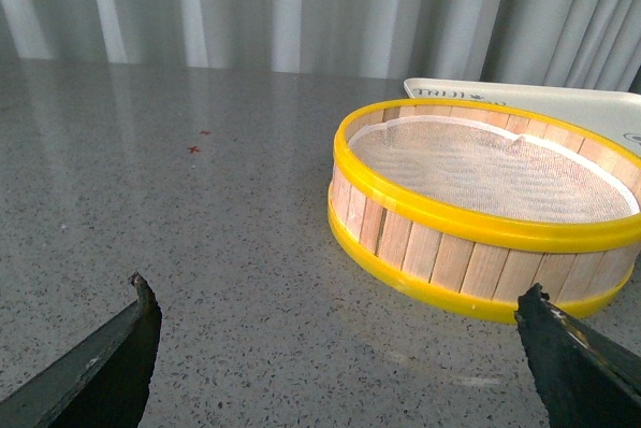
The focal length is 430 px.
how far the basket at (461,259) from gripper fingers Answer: Distance is 0.157 metres.
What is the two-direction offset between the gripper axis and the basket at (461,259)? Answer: Shift 0.082 metres to the right and 0.068 metres down.
